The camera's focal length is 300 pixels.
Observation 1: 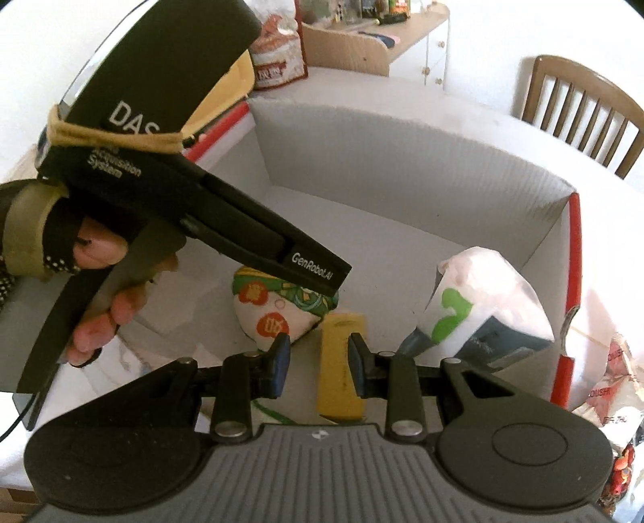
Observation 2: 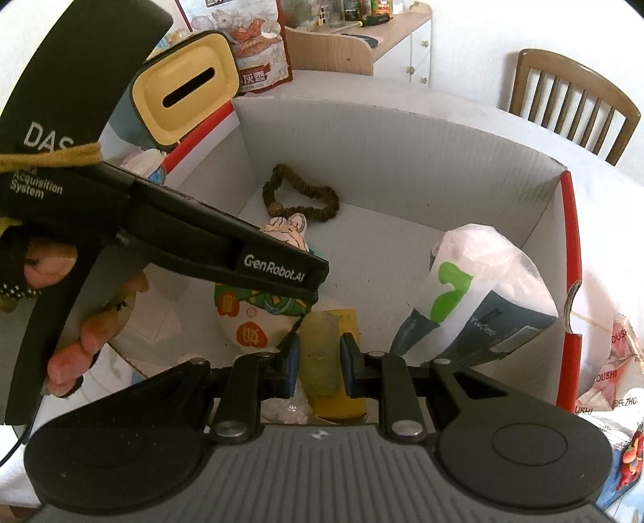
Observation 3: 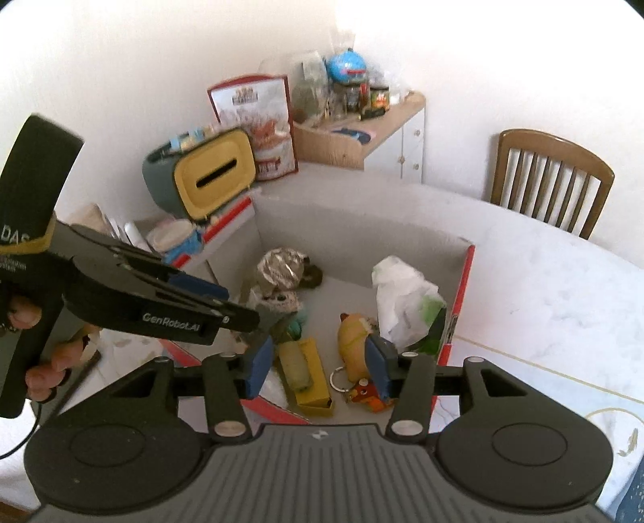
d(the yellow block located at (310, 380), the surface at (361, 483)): 9.0 in
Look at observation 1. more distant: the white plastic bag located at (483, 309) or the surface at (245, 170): the surface at (245, 170)
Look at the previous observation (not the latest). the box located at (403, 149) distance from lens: 8.3 in
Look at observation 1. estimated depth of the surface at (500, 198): 7.8 in
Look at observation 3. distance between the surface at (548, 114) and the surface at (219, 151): 41.6 in
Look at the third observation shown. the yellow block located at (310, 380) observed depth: 10.2 in
